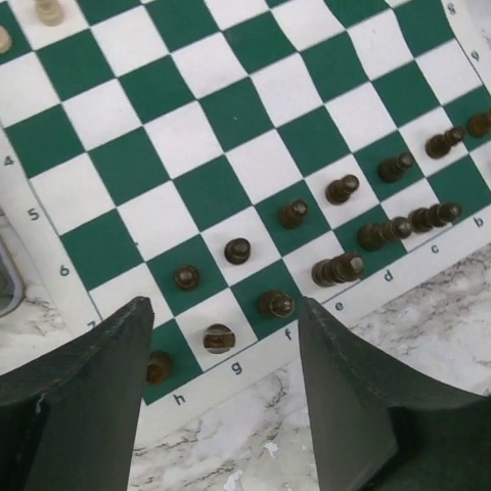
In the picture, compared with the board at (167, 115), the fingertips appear lower.
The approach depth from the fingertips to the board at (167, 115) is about 16.0 cm.
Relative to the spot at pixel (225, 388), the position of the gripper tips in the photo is higher.
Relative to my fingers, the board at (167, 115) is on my left.
